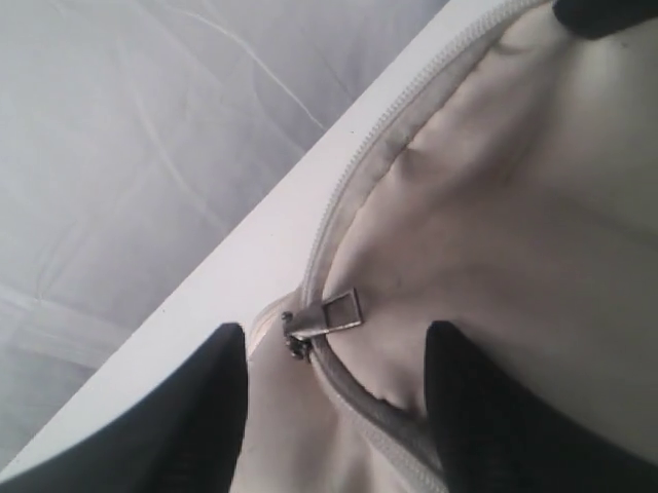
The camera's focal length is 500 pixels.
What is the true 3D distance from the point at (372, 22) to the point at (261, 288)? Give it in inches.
About 12 in.
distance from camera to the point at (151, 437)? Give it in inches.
Around 3 in.
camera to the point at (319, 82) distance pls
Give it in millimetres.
The point at (319, 82) sits about 537 mm away.
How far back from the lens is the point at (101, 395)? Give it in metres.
That's 0.46 m.
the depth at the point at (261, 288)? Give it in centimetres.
I'd say 42 cm.
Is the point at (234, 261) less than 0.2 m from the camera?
No.
